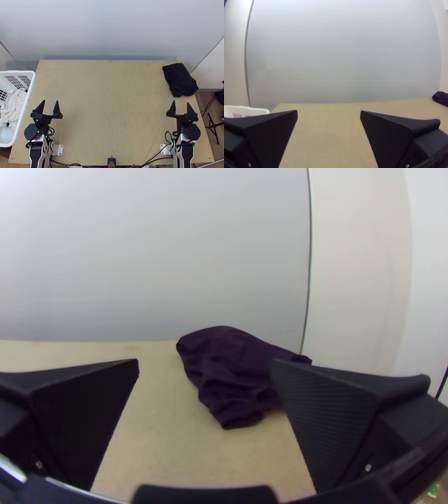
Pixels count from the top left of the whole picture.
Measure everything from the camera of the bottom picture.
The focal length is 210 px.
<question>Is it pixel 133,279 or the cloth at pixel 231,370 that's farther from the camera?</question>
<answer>Pixel 133,279, I'd say.</answer>
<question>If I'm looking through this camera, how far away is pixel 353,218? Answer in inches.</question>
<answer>The camera is 20.0 inches from pixel 353,218.</answer>
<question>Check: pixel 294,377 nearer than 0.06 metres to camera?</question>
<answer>No</answer>
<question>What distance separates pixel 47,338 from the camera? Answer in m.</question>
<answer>It's about 0.558 metres away.</answer>
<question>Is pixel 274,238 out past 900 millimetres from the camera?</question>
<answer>No</answer>
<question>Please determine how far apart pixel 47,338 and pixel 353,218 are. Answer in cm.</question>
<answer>Looks like 109.9 centimetres.</answer>
